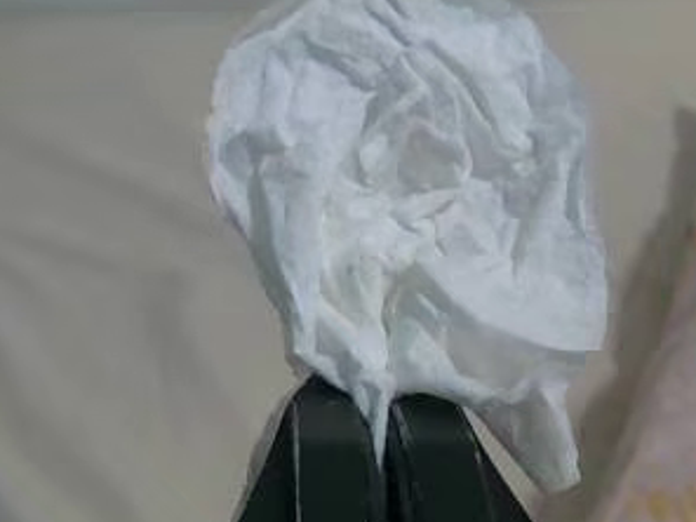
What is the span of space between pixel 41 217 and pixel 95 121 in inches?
5.11

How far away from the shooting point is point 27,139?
0.736 metres

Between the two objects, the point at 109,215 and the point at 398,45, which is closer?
the point at 398,45

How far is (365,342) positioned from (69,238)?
1.848 feet

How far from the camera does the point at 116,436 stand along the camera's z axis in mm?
508

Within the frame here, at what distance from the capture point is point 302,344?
10.1cm

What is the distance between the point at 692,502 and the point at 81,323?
367mm

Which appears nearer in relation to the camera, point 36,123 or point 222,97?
point 222,97

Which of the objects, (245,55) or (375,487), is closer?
(375,487)

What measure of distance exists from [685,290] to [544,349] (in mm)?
404

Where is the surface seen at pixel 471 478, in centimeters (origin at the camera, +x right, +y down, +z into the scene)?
(1.1, 1.9, 8.3)

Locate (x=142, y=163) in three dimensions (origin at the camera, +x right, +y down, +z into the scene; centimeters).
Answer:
(-15.3, -7.2, 70.3)

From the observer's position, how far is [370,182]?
116mm

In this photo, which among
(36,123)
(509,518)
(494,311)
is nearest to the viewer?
(509,518)

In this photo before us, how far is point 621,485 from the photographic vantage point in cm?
36.7

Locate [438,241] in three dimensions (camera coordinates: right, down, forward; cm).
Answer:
(1.0, -0.2, 11.2)

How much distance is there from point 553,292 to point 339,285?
0.026m

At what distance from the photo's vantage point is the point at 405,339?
105 mm

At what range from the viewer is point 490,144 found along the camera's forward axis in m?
0.121

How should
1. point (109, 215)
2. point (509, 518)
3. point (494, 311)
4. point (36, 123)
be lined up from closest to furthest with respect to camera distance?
point (509, 518) → point (494, 311) → point (109, 215) → point (36, 123)

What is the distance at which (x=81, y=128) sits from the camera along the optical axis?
74.5 cm

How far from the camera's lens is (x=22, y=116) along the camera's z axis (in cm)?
76.3
